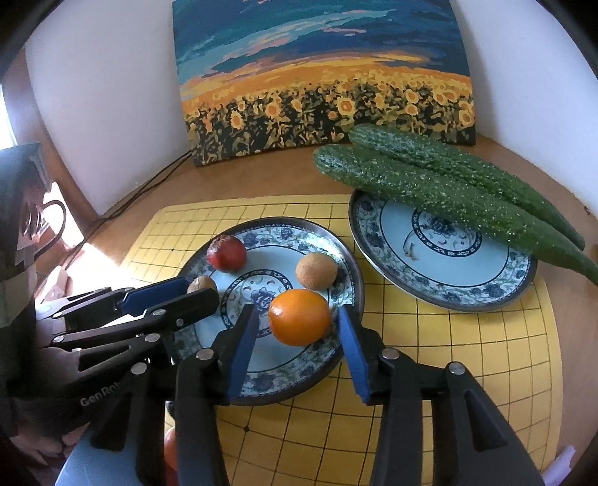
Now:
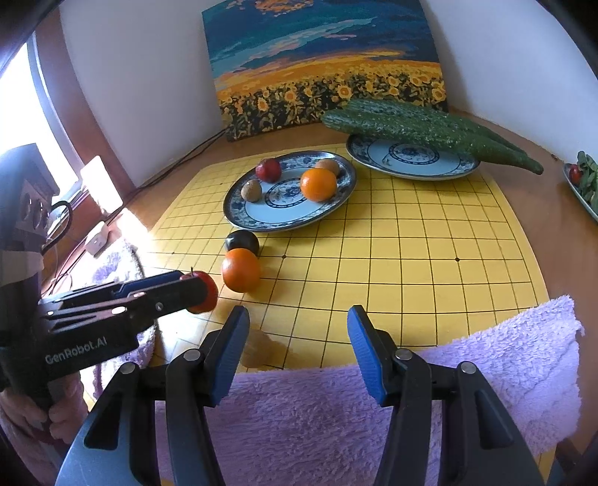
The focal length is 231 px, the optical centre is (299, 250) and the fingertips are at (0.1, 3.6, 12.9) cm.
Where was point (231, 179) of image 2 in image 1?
[192, 232]
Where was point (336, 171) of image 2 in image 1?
[330, 279]
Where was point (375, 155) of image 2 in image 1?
[393, 231]
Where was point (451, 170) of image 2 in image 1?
[498, 272]
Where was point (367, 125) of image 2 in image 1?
[384, 185]
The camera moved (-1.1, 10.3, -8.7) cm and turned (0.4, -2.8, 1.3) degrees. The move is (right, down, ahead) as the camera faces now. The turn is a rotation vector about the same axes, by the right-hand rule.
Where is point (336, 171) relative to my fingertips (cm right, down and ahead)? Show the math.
In image 1: (330, 279)
Lens distortion: small
Without the rotation = (330, 279) rotated by (-0.4, 2.8, -1.3) degrees = (342, 280)
Disparity in y = 280 − 171 = 109 px
Pixels from centre = 280 − 250 = 30 px
Depth = (focal length × move down − pixels from centre × move ahead) ÷ disparity = (231 × 10.3 − 30 × (-8.7)) ÷ 109 = (2379.3 − (-261)) ÷ 109 = 2640.3 ÷ 109 = 24.2 cm
Right of the camera ≈ 4.1 cm
Down from the camera ≈ -8.8 cm
Offset = (right, down, depth) − fingertips = (4.1, -8.8, 24.2) − (0.1, 3.6, 12.9) = (4.0, -12.4, 11.3) cm
Between the fingers? no
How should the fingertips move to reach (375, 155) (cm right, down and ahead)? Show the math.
In image 1: (393, 231)
Lens distortion: too large to triangulate
Depth ≈ 25.6 cm
Right of the camera ≈ 9.4 cm
Down from the camera ≈ -11.7 cm
Offset = (right, down, depth) − fingertips = (9.4, -11.7, 25.6) − (0.1, 3.6, 12.9) = (9.3, -15.3, 12.7) cm
Between the fingers? no
